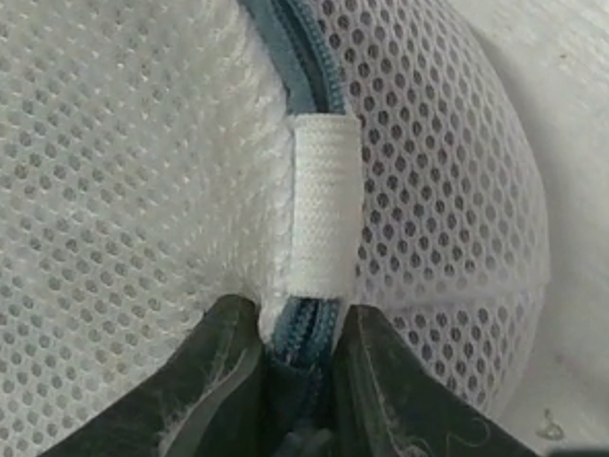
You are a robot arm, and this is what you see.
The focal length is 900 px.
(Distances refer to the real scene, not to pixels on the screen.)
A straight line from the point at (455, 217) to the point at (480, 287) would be 0.015 m long.
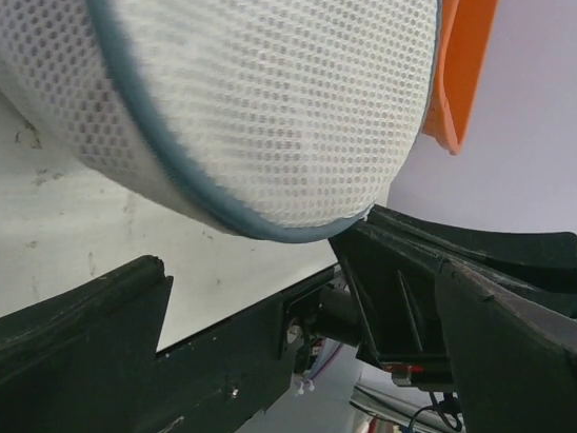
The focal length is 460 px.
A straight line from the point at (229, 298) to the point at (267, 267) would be 0.062 m long.
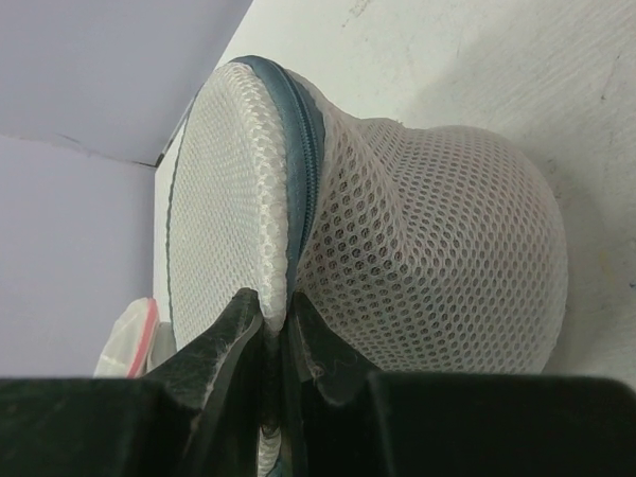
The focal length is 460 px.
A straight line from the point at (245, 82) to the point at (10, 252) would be 0.758 m long.
